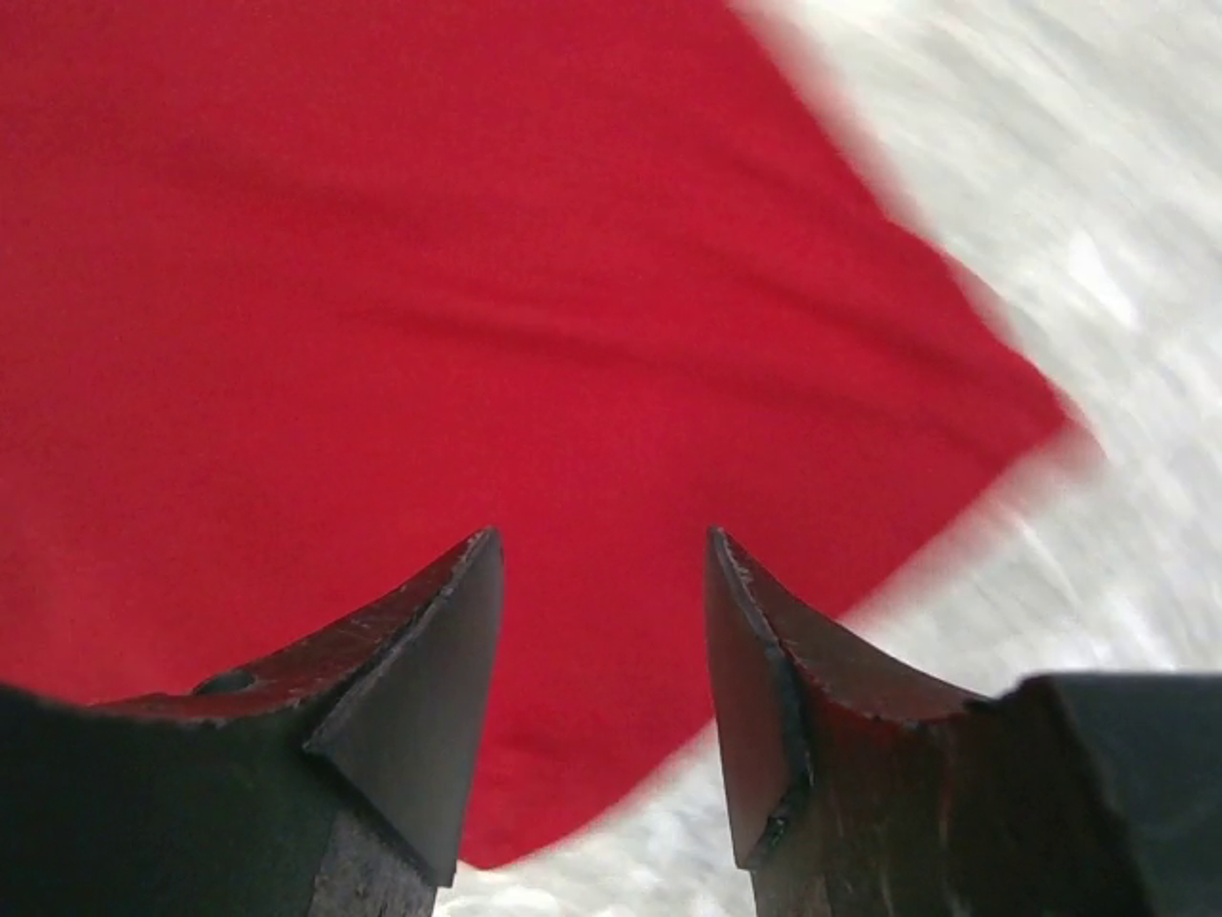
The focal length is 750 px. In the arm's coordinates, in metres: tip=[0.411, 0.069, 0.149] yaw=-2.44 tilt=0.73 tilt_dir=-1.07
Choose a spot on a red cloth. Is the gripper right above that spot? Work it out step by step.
Red cloth: pixel (375, 277)
Going straight down, the gripper lands at: (552, 444)
Offset right in the picture ≈ -0.060 m
Offset up in the picture ≈ 0.060 m
Picture right, in the arm's axes = (cos(yaw), sin(yaw)) = (cos(-2.44), sin(-2.44)) = (-0.764, -0.645)
Picture up, in the arm's axes = (-sin(yaw), cos(yaw)) = (0.645, -0.764)
Move = offset right · picture right + offset up · picture up = -0.060 · (-0.764, -0.645) + 0.060 · (0.645, -0.764) = (0.085, -0.007) m
Goal = tip + move = (0.411, 0.069) + (0.085, -0.007) = (0.496, 0.062) m
Distance to move = √(0.085² + (-0.007)²) = 0.085 m
Lined up (within 0.02 m)? 0.085 ≥ 0.02, so no
